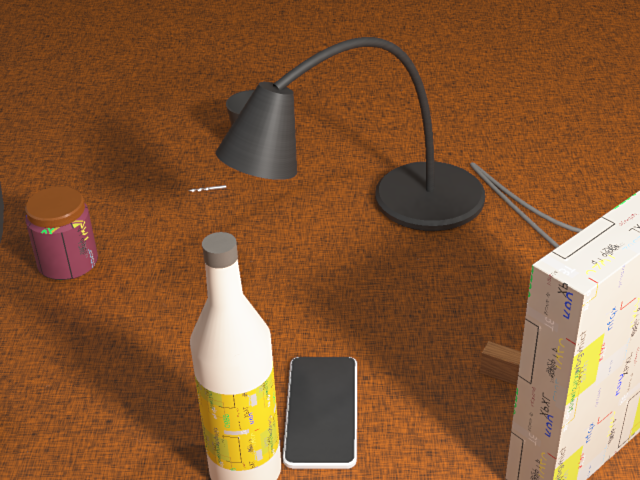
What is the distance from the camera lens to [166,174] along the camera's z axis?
1521mm

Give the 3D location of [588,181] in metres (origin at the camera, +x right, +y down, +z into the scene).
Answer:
(0.384, -0.084, 1.474)

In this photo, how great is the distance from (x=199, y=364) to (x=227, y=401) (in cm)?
4.6

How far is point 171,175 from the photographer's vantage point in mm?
1518

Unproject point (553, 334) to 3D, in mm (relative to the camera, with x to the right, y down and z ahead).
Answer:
(204, 82, 897)

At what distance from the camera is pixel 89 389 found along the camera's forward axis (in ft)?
3.87

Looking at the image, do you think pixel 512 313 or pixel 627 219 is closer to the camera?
pixel 627 219

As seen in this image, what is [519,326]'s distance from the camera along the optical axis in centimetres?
124.1

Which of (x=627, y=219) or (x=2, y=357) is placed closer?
(x=627, y=219)

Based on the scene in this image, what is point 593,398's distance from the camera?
967 millimetres

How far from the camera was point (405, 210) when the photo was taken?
140.2cm

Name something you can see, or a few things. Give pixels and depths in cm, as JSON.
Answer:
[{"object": "block", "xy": [500, 362], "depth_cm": 115.5}, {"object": "bottle", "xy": [234, 373], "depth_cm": 94.6}]

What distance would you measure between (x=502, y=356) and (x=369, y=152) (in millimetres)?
493

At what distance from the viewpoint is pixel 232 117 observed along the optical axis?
4.948 feet

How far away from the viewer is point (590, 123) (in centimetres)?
159.5

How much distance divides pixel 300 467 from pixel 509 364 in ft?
0.86

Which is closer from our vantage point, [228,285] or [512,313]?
[228,285]

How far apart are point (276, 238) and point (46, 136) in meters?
0.46
